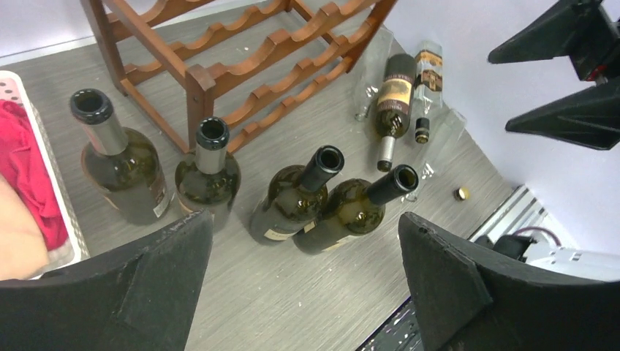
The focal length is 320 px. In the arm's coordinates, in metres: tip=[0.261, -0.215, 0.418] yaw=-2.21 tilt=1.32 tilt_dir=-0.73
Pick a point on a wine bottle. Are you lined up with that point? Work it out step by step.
Wine bottle: pixel (352, 215)
Where the gripper would land if it went straight down: (229, 290)
Offset right in the picture: about 0.118 m
Offset up in the picture: about 0.070 m
Picture right, in the arm's axes = (cos(yaw), sin(yaw)) = (cos(-2.21), sin(-2.21)) = (-0.597, -0.803)
Picture up, in the arm's axes = (-sin(yaw), cos(yaw)) = (0.803, -0.597)
Move = offset right * picture right + offset up * picture up = 0.118 * (-0.597, -0.803) + 0.070 * (0.803, -0.597) = (-0.014, -0.137) m
Goal = tip + move = (0.261, -0.215) + (-0.014, -0.137) = (0.247, -0.352) m
Distance to move = sqrt((-0.014)^2 + (-0.137)^2) = 0.138 m
Lined up (within 0.02 m)? 0.138 >= 0.02, so no
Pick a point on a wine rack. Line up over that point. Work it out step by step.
Wine rack: pixel (208, 82)
Where the gripper would land if it went straight down: (229, 290)
Offset right in the picture: about -0.062 m
Offset up in the picture: about 0.168 m
Picture right, in the arm's axes = (cos(yaw), sin(yaw)) = (cos(-2.21), sin(-2.21)) = (-0.597, -0.803)
Picture up, in the arm's axes = (-sin(yaw), cos(yaw)) = (0.803, -0.597)
Move = offset right * picture right + offset up * picture up = -0.062 * (-0.597, -0.803) + 0.168 * (0.803, -0.597) = (0.172, -0.051) m
Goal = tip + move = (0.261, -0.215) + (0.172, -0.051) = (0.433, -0.266) m
Distance to move = sqrt(0.172^2 + (-0.051)^2) = 0.179 m
Lined up before the move (within 0.02 m)? 0.179 >= 0.02, so no
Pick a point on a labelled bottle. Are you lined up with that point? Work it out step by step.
Labelled bottle: pixel (208, 175)
Where the gripper would land if it went straight down: (229, 290)
Offset right in the picture: about -0.051 m
Offset up in the picture: about 0.093 m
Picture right, in the arm's axes = (cos(yaw), sin(yaw)) = (cos(-2.21), sin(-2.21)) = (-0.597, -0.803)
Picture up, in the arm's axes = (-sin(yaw), cos(yaw)) = (0.803, -0.597)
Move = offset right * picture right + offset up * picture up = -0.051 * (-0.597, -0.803) + 0.093 * (0.803, -0.597) = (0.105, -0.015) m
Goal = tip + move = (0.261, -0.215) + (0.105, -0.015) = (0.366, -0.230) m
Distance to move = sqrt(0.105^2 + (-0.015)^2) = 0.106 m
Lined up (within 0.02 m)? 0.106 >= 0.02, so no
